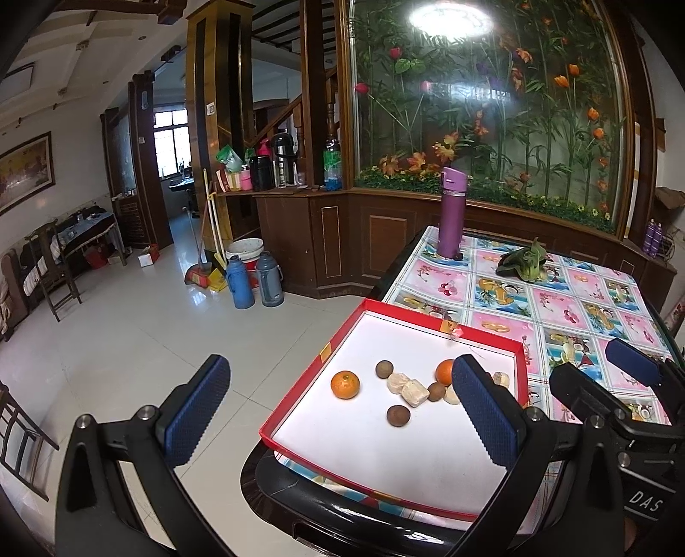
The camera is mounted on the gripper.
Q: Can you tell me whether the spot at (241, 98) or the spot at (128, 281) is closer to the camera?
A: spot at (241, 98)
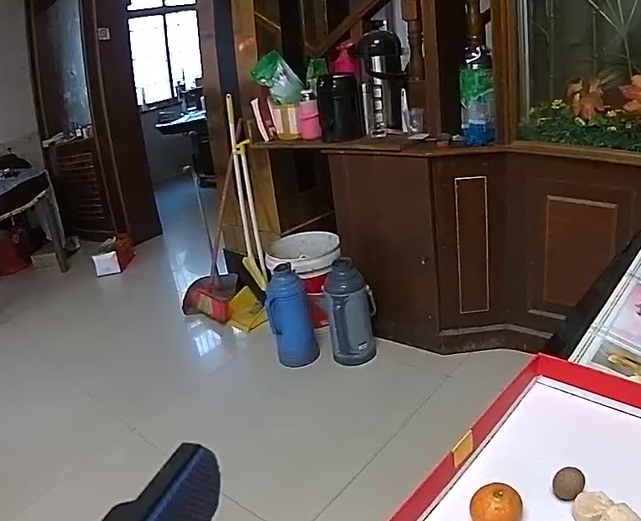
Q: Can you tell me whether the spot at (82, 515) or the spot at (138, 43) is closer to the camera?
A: spot at (82, 515)
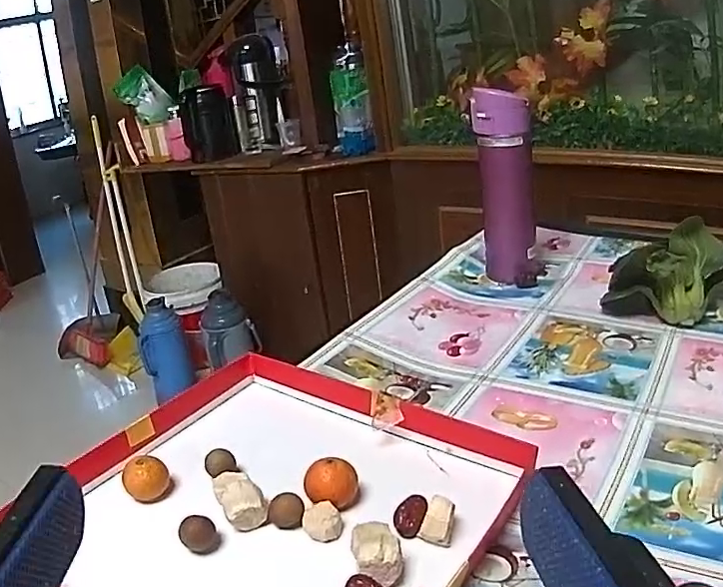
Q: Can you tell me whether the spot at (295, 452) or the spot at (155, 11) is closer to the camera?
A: spot at (295, 452)
